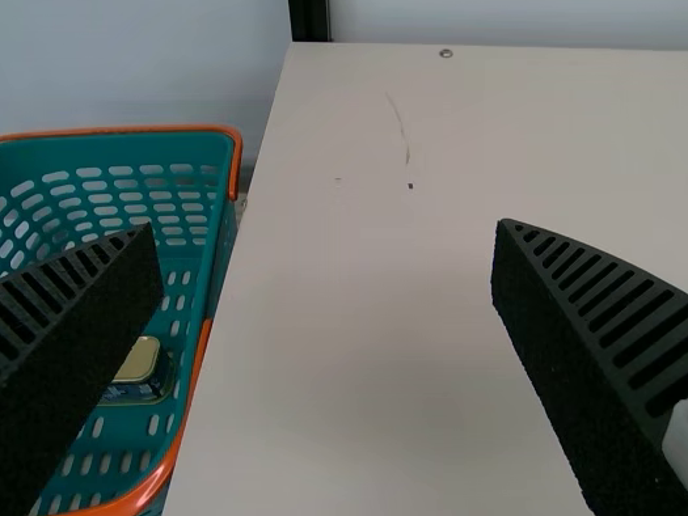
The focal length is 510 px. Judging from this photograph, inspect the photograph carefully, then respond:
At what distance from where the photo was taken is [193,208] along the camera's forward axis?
0.602 m

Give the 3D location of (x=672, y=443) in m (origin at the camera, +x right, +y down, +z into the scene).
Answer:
(0.042, 0.024, 0.065)

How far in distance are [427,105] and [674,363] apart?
430 millimetres

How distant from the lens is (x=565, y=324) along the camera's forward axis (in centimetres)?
9.1

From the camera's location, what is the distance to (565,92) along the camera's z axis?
482 mm

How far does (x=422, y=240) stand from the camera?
0.375m

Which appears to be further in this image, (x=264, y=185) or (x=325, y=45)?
(x=325, y=45)

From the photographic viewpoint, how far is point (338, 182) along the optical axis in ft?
1.362

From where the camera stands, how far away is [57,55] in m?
0.624

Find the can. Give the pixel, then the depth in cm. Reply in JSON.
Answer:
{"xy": [143, 369], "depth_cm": 50.4}

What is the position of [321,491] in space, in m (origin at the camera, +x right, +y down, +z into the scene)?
(-0.011, 0.122, 0.274)

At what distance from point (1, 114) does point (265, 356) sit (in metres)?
0.619

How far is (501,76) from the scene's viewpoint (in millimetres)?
503

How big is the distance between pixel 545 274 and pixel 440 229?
28.2 centimetres

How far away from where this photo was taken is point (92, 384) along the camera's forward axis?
4.10 inches

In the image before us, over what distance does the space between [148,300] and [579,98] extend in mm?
473

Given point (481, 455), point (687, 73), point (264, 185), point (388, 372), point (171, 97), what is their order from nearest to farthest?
point (481, 455) < point (388, 372) < point (264, 185) < point (687, 73) < point (171, 97)

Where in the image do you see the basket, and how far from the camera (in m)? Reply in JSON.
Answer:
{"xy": [176, 430], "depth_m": 0.314}

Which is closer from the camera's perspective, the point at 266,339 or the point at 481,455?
the point at 481,455
